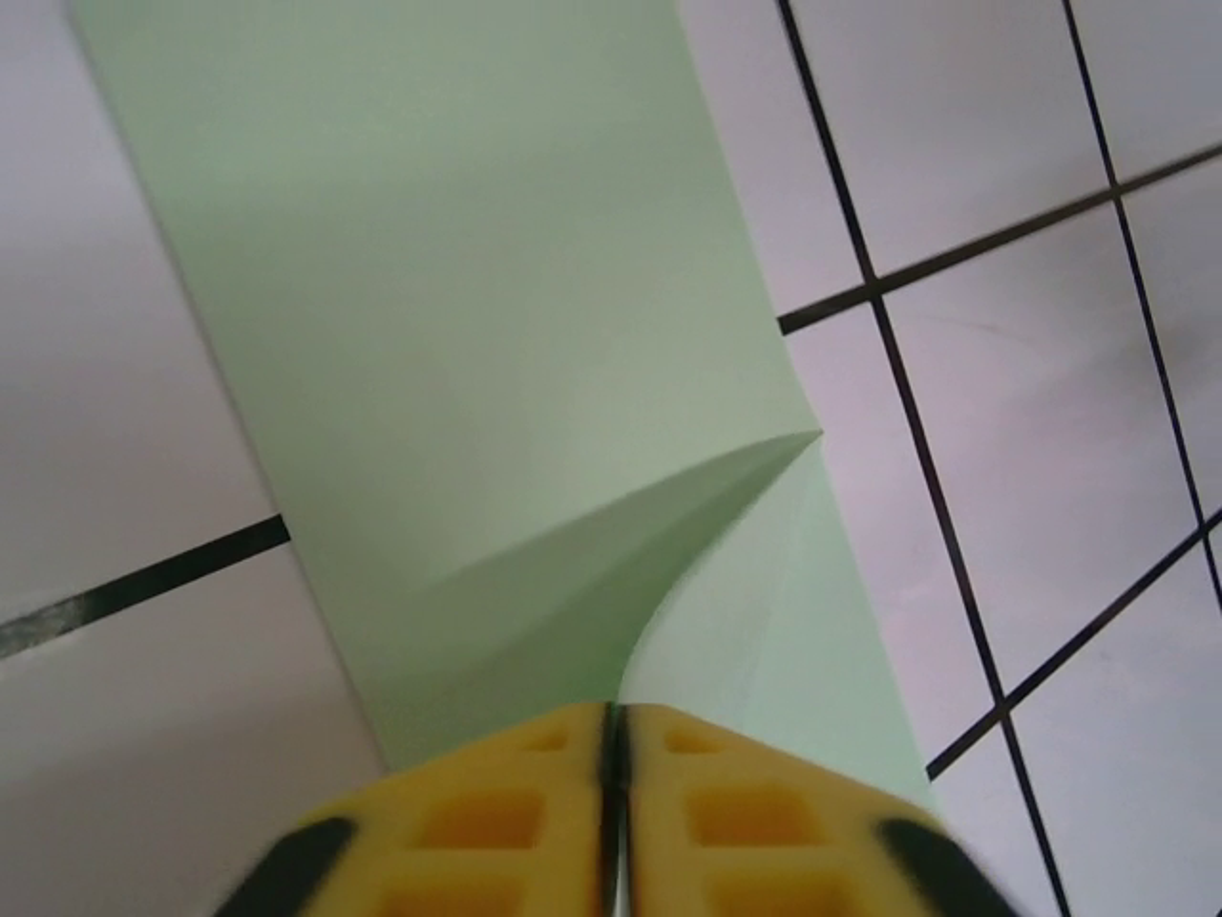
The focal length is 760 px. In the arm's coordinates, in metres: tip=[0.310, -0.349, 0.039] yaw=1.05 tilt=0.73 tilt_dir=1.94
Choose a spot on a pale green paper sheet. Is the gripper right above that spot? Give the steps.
Pale green paper sheet: pixel (451, 220)
Going straight down, the gripper lands at: (526, 692)
Error right in the image ~ -0.014 m
Error up in the image ~ 0.073 m
Image right, in the arm's axes = (cos(yaw), sin(yaw)) = (cos(1.05), sin(1.05)) = (0.498, 0.867)
Image up, in the arm's axes = (-sin(yaw), cos(yaw)) = (-0.867, 0.498)
Move = error right * image right + error up * image up = -0.014 * (0.498, 0.867) + 0.073 * (-0.867, 0.498) = (-0.070, 0.024) m
New position = tip + move = (0.310, -0.349) + (-0.070, 0.024) = (0.240, -0.325) m
Distance to move = sqrt((-0.070)**2 + 0.024**2) = 0.074 m
Lined up (within 0.02 m)? 0.074 >= 0.02, so no
